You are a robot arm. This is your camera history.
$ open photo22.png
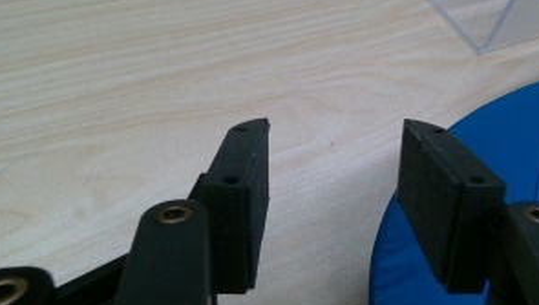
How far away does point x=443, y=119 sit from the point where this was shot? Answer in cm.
approximately 18.0 centimeters
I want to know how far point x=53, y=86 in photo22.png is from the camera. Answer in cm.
approximately 19.1 centimeters
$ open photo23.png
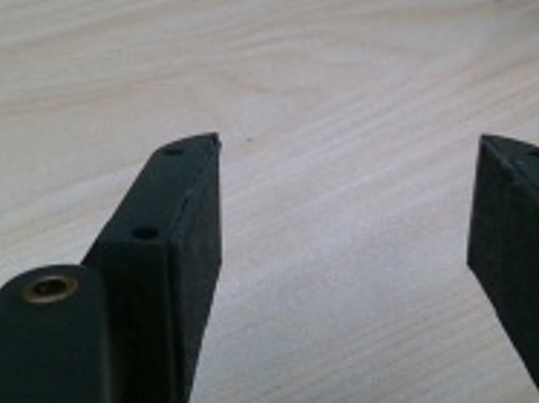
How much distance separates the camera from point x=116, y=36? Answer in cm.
approximately 20.2 centimeters
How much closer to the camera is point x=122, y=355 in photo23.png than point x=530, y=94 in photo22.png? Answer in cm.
5.3 centimeters
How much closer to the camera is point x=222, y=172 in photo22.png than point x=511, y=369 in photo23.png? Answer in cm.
5.7 centimeters
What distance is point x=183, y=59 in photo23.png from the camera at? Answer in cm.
approximately 19.6 centimeters
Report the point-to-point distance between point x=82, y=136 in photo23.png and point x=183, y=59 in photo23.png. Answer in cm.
approximately 4.0 centimeters
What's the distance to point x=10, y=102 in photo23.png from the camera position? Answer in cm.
approximately 18.7 centimeters
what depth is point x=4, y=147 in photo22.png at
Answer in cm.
approximately 17.3 centimeters
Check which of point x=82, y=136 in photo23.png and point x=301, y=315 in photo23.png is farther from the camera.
point x=82, y=136 in photo23.png
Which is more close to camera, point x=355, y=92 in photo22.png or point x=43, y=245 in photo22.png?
point x=43, y=245 in photo22.png
